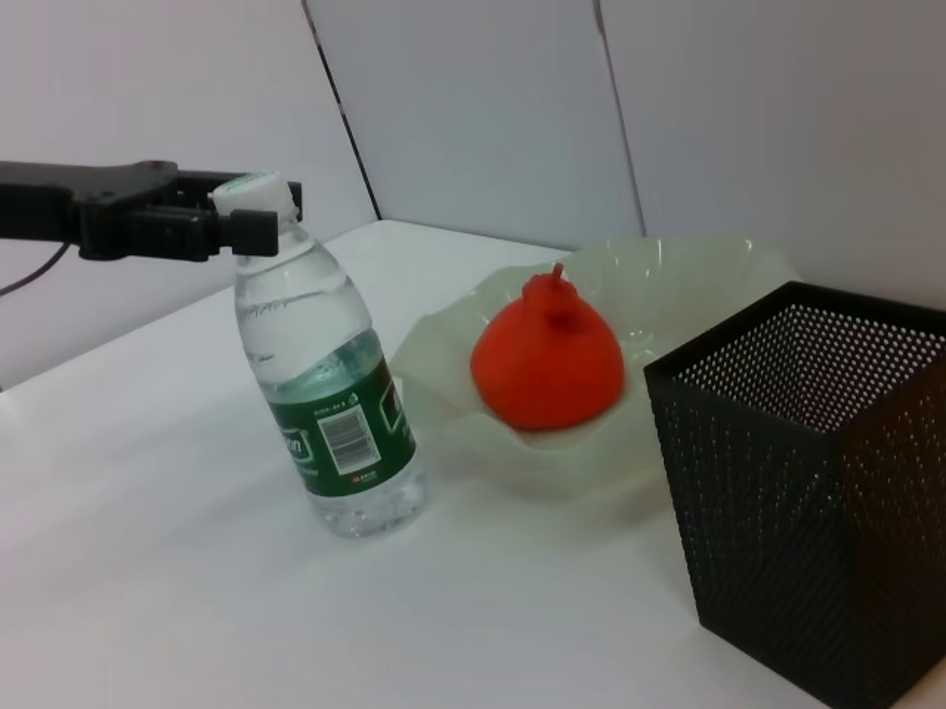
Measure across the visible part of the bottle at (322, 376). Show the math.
Real span ≈ 18.0 cm
Opposite edges: (250, 174), (378, 531)
Span in the image = √((378 − 250)² + (531 − 174)²) = 379 px
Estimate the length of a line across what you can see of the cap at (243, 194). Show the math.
Real span ≈ 3.3 cm
Opposite edges: (212, 194), (291, 194)
Span in the image = 291 − 212 = 79 px
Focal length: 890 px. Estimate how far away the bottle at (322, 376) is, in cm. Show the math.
Distance from the camera = focal length × real span / span in the image = 890 × 18.0 / 379 = 42.3 cm
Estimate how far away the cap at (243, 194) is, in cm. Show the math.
Distance from the camera = focal length × real span / span in the image = 890 × 3.3 / 79 = 37.2 cm
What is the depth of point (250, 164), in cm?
88.5
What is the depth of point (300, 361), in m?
0.402
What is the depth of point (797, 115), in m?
0.500
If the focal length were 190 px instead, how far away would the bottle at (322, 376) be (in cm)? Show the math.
Distance from the camera = focal length × real span / span in the image = 190 × 18.0 / 379 = 9.0 cm
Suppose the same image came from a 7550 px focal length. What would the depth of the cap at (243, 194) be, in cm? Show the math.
Distance from the camera = focal length × real span / span in the image = 7550 × 3.3 / 79 = 315.4 cm
